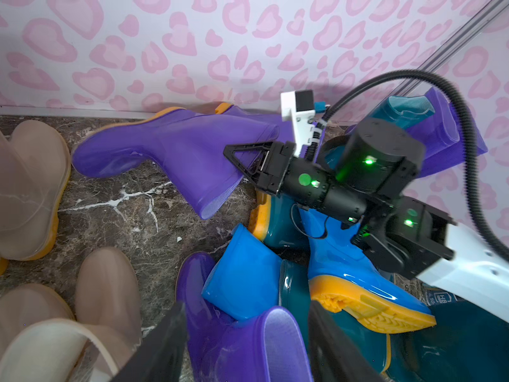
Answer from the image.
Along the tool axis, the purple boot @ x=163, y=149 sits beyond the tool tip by 11.4 in.
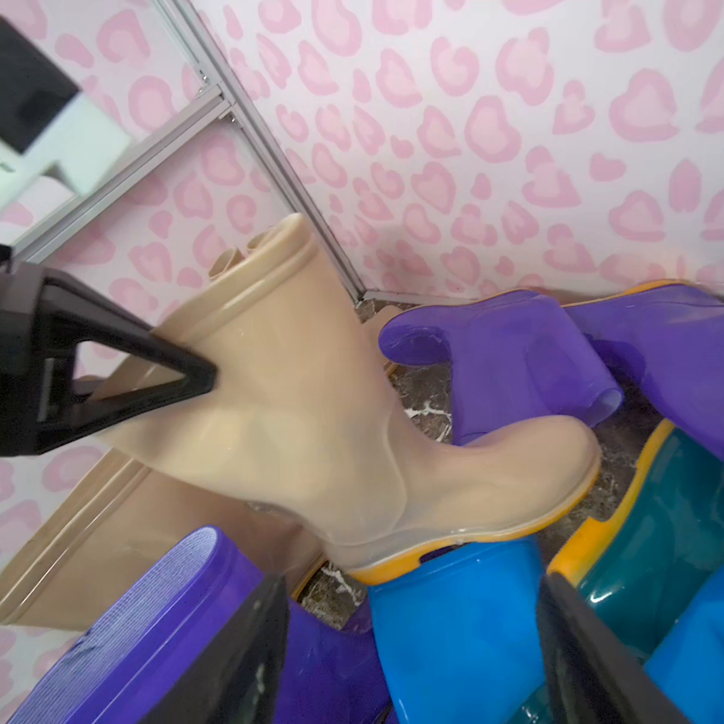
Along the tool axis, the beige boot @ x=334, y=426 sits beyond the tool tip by 5.8 in.
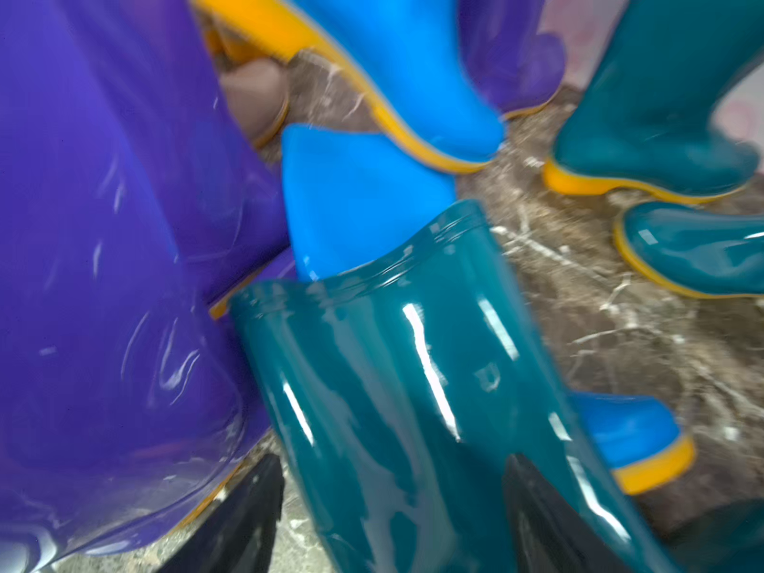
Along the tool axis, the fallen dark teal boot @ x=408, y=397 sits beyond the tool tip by 2.8 in.
